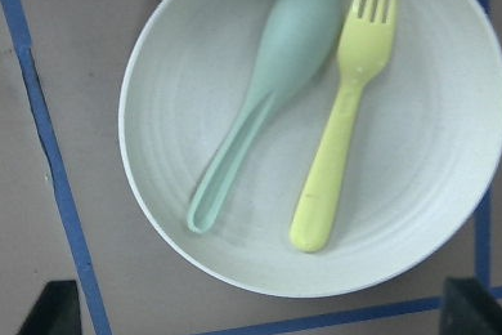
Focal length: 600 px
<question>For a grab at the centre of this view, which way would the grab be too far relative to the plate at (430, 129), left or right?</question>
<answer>left</answer>
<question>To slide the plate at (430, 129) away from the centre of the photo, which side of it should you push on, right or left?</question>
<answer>left</answer>
